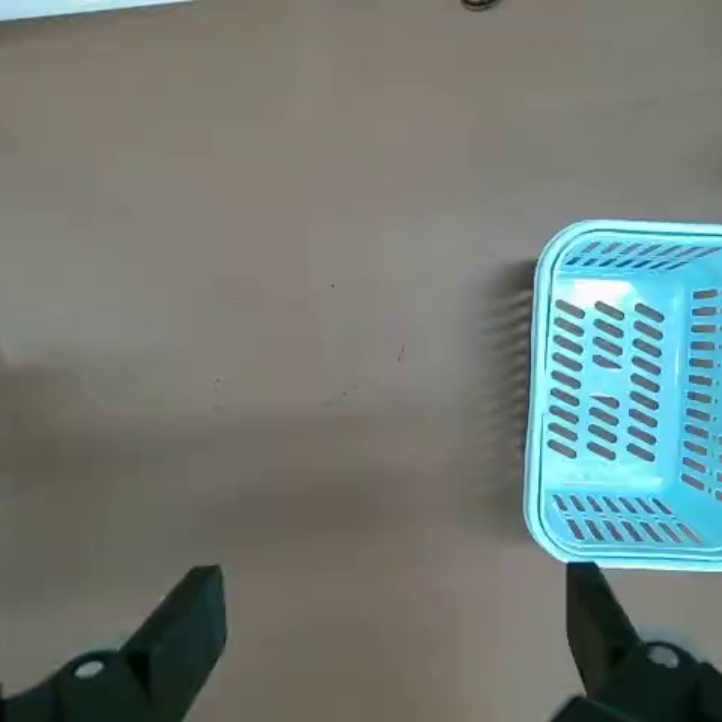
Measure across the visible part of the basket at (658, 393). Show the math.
True size ~ 27.3 cm
Edges: (647, 569), (662, 224)
Apparent size = sqrt((662 - 647)**2 + (569 - 224)**2) = 345 px
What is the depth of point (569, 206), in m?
0.594
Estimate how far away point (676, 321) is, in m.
0.596
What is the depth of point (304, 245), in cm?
59.8
